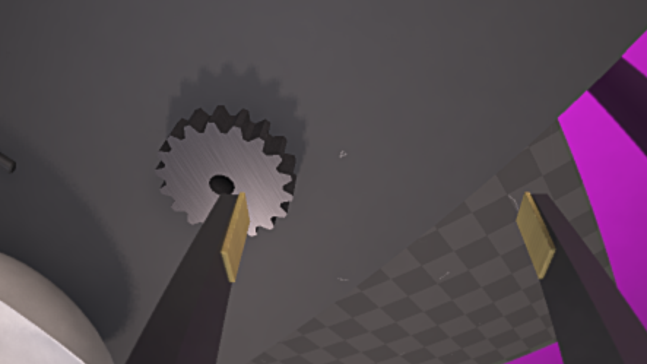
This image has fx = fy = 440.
[request] From where this photo was taken, how far away is the gear at [230, 158]?
[reply] ~6.4 inches
[request] you're the gripper. is the bowl at [5, 332] less than 8 inches from your fingertips?
[reply] no
[request] what is distance of the spot at [184, 32] to the camera
[reply] ~5.9 inches
[request] how much do we shift the wrist sideways to center the fingers on the gear at [230, 158]
[reply] 2.2 inches left
[request] What's the distance from the claw tips to the spot at [536, 342]?
[reply] ~8.5 inches
